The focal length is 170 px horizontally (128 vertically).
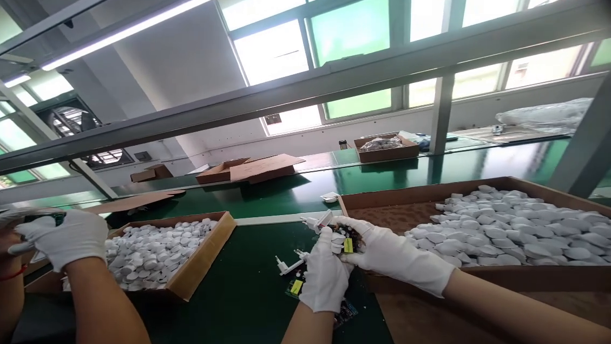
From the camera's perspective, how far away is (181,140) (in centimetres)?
209.4

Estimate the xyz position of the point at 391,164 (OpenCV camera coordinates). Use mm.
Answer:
(421, -50, 879)

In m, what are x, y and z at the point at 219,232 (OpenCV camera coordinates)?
(-0.222, 0.207, 0.418)

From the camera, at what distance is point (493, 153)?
7.995 feet

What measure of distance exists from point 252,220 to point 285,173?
0.402 m

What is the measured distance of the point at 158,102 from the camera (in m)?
1.763

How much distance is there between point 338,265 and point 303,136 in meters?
2.256

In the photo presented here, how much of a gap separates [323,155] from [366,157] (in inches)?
13.35

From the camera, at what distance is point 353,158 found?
1.043 metres

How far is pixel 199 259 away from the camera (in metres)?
0.337

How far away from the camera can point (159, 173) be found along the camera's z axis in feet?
8.133

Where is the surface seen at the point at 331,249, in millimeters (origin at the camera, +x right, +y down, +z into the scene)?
(36, 143, 239)

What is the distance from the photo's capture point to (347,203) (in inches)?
18.41

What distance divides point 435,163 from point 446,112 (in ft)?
0.968

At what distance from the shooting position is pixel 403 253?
22.5cm

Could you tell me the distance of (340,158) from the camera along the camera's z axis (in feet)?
3.505

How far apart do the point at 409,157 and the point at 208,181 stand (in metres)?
1.122
